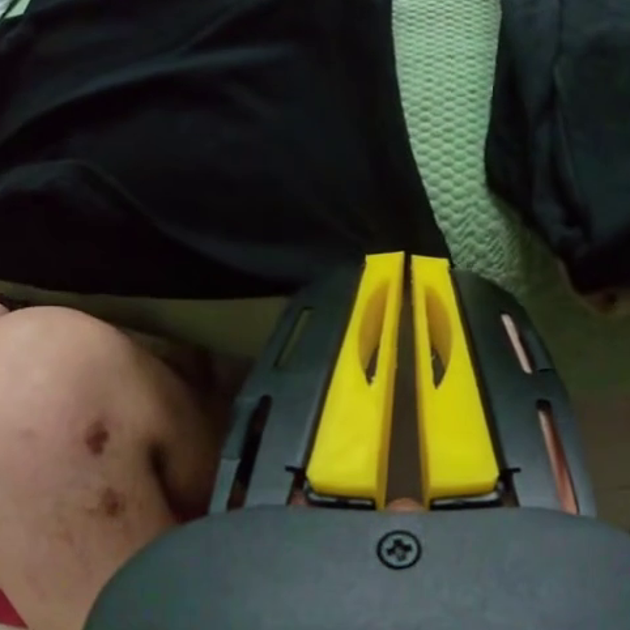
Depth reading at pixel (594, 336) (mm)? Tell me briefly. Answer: In camera coordinates, pixel (594, 336) has a depth of 162 millimetres.
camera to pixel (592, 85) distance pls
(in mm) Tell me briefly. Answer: The distance between the lens and pixel (592, 85) is 99 millimetres.
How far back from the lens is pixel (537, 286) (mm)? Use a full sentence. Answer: The estimated depth of pixel (537, 286) from the camera is 159 millimetres.
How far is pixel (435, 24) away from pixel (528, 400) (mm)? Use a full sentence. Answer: A straight line from pixel (435, 24) to pixel (528, 400) would be 234 millimetres long.
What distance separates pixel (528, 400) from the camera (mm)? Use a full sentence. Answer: From the look of it, pixel (528, 400) is 67 millimetres from the camera.
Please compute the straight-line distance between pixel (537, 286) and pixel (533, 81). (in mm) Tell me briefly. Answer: The 3D distance between pixel (537, 286) and pixel (533, 81) comes to 100 millimetres.
